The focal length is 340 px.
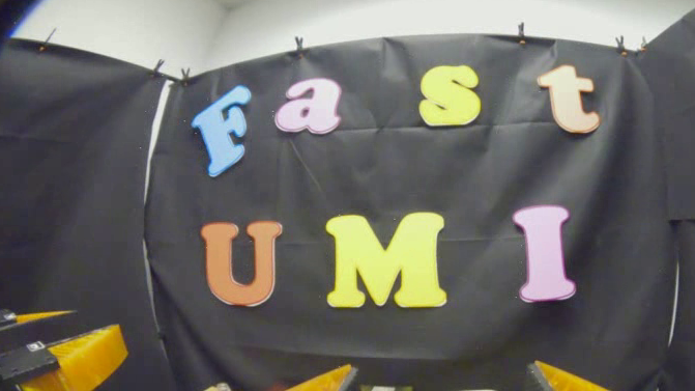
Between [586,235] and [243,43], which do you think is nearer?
[586,235]

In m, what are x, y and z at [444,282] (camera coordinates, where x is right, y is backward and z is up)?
(0.275, -0.895, -0.283)

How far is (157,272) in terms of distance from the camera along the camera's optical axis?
3.942ft

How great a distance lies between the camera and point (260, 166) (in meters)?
1.172

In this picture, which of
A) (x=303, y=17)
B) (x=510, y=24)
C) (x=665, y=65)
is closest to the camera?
(x=665, y=65)

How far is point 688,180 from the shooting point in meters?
0.588

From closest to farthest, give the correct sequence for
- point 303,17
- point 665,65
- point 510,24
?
point 665,65 → point 510,24 → point 303,17

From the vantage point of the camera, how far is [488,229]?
0.891m

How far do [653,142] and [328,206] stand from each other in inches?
44.10

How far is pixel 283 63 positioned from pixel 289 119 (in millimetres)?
316

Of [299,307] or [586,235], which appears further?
[299,307]

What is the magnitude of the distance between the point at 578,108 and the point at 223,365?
5.356 feet

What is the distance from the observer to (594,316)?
28.35 inches

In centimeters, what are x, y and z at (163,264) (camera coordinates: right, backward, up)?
(-78.5, -120.4, -27.9)

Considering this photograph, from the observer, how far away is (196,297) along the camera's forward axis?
44.92 inches

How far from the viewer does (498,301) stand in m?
0.821

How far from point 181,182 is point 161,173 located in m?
0.158

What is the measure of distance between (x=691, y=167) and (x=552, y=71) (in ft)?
1.973

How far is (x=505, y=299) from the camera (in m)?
0.815

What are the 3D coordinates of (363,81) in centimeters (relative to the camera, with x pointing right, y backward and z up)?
(3.4, -111.7, 45.6)

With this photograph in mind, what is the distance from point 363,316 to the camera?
3.103ft

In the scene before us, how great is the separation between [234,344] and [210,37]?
1.633m
